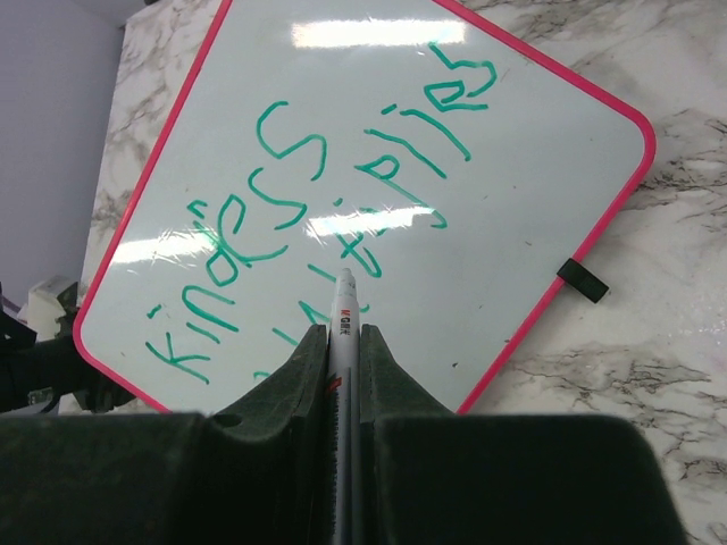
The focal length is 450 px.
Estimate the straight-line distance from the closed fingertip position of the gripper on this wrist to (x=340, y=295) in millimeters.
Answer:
15

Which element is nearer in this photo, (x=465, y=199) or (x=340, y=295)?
(x=340, y=295)

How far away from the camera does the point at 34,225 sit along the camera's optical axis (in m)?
0.711

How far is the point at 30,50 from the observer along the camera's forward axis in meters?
0.706

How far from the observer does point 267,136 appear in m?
0.294

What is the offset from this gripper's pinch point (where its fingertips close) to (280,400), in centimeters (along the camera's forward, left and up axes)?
(-6.4, 1.1, -0.4)

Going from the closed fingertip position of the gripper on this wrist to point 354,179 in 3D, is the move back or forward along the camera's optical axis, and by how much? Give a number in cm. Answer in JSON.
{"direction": "forward", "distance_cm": 14.0}

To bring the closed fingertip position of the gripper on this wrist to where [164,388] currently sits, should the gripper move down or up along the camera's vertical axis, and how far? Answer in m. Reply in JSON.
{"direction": "down", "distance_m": 0.068}

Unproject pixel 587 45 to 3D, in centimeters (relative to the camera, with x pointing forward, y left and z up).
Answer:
(31.8, -16.0, 16.5)

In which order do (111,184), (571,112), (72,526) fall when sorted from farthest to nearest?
(111,184), (571,112), (72,526)

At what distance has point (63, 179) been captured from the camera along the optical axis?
0.742 meters

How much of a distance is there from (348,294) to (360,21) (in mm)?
199

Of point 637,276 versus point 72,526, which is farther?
point 637,276

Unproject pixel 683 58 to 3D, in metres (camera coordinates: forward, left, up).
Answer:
(0.283, -0.203, 0.139)

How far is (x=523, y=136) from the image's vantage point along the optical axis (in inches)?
10.53

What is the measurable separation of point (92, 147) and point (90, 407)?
529mm

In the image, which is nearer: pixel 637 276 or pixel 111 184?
pixel 637 276

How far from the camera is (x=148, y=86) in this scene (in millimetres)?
685

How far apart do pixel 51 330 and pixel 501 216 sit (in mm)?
480

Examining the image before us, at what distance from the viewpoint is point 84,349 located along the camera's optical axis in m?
0.346

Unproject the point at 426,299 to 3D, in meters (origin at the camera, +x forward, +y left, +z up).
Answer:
(0.294, -0.039, -0.016)

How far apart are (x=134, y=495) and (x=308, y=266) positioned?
274 mm

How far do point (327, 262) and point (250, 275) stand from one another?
0.057 meters

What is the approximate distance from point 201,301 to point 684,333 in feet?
1.031

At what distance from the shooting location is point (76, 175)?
758 mm

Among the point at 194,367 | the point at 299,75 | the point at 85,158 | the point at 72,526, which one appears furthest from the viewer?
the point at 85,158

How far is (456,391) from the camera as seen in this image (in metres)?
0.301
